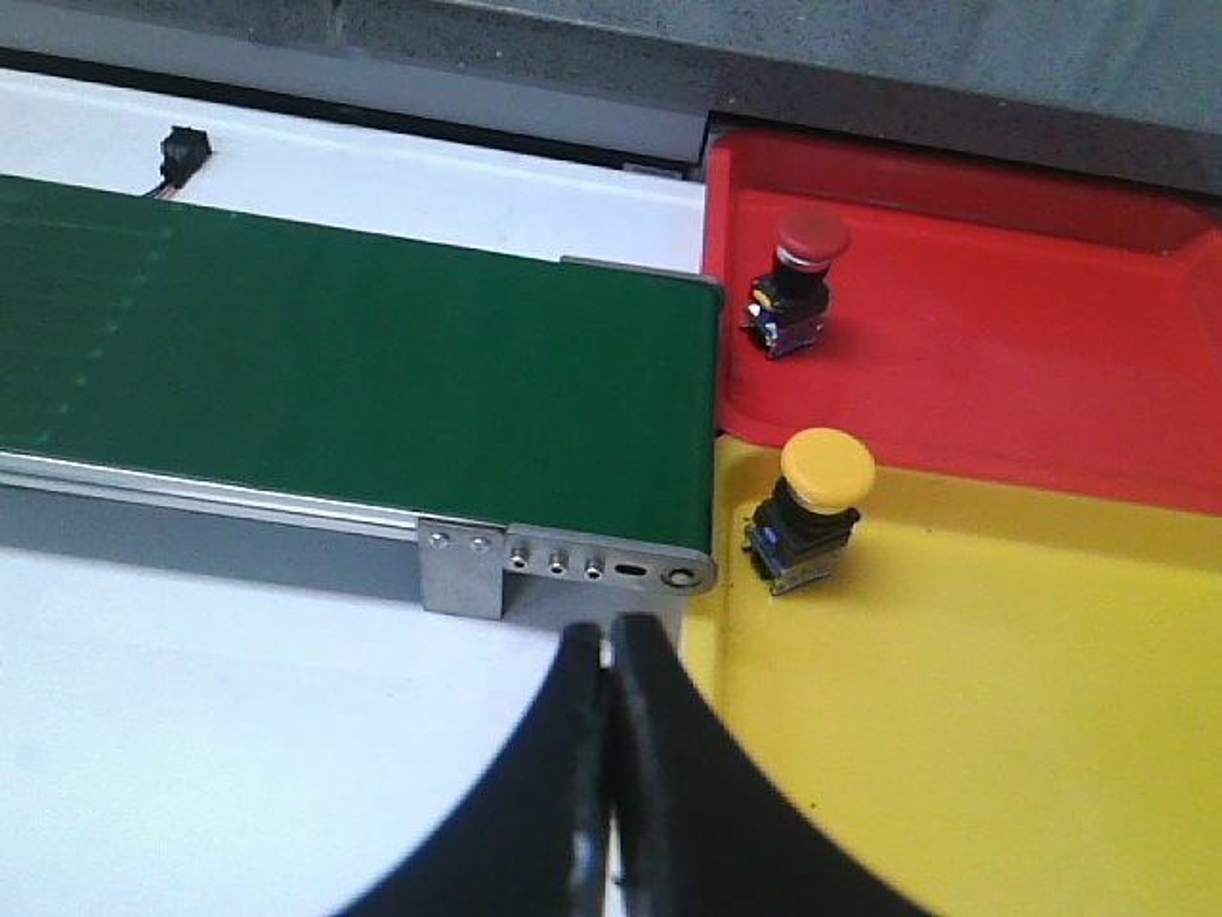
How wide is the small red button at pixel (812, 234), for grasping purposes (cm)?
3.5 cm
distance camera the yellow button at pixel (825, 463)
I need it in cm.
37.4 cm
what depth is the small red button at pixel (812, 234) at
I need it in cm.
46.2 cm
